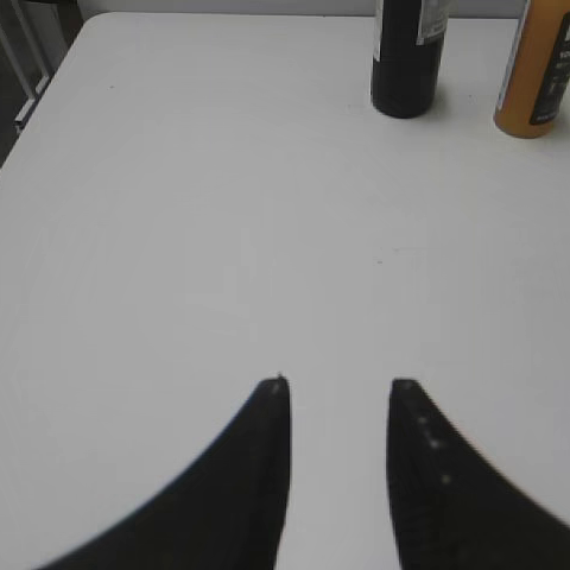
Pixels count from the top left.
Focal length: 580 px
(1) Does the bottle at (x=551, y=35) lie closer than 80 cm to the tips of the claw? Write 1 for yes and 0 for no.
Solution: 1
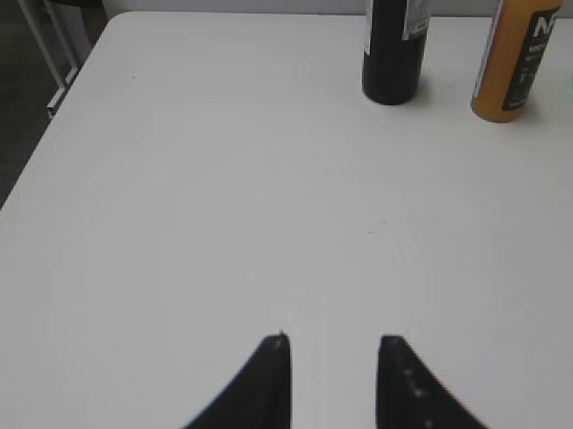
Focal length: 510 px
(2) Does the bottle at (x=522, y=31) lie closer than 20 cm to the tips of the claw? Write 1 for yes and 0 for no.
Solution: 0
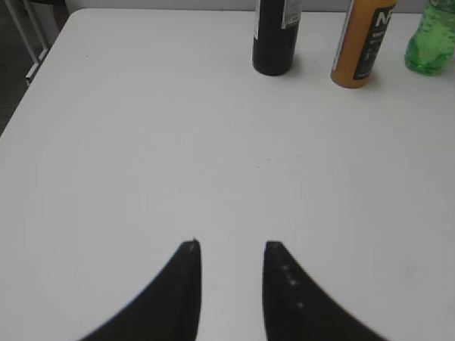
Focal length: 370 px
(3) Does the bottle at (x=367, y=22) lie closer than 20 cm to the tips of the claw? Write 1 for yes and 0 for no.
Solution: 0
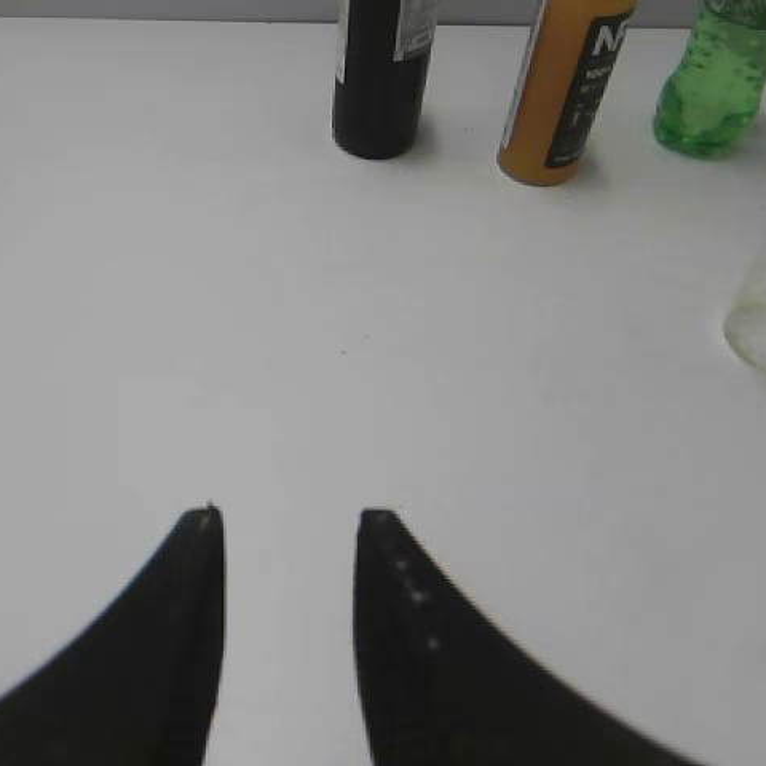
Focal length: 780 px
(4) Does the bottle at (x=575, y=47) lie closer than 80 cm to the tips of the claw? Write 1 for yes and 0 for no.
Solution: 1
